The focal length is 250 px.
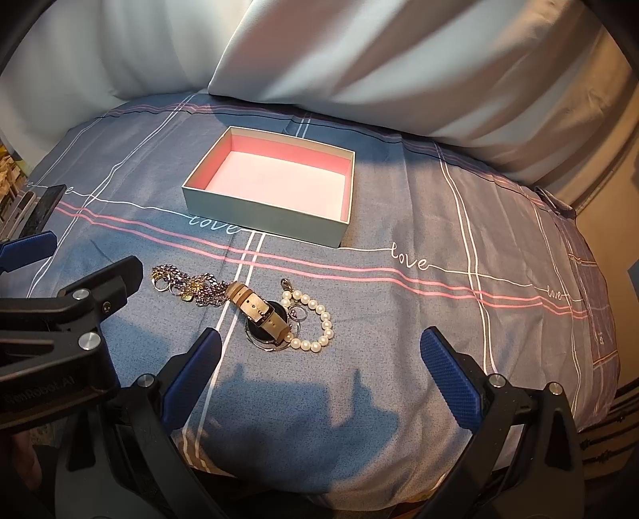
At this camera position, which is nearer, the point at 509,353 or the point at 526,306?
the point at 509,353

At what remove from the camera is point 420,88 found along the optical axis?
0.318 meters

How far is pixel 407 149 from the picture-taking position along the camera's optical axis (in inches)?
18.19

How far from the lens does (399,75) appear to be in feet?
1.009

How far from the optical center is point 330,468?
15.9 cm

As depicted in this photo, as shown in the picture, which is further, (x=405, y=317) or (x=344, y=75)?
(x=344, y=75)

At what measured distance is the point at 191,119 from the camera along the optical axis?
1.372ft

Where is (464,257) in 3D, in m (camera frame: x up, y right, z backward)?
(0.001, 0.224, -0.328)

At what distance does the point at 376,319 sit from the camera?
247mm

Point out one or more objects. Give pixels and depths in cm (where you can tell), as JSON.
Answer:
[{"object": "tan strap", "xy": [260, 310], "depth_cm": 18.4}, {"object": "pearl bracelet", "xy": [316, 319]}]

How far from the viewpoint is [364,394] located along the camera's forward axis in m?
0.203

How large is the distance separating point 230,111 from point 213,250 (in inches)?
14.20

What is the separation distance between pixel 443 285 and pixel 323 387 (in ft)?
0.670

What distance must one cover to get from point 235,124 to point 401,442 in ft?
1.830

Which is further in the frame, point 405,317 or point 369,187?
point 369,187

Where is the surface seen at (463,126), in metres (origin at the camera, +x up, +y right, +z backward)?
(0.282, 0.312, -0.403)

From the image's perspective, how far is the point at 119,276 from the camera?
0.273ft

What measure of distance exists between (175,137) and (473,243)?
0.571 m
